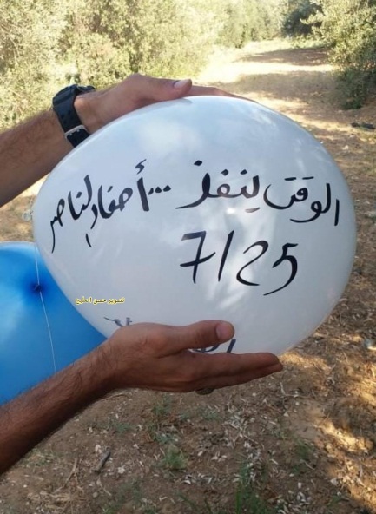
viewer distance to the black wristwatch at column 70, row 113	89.9 cm
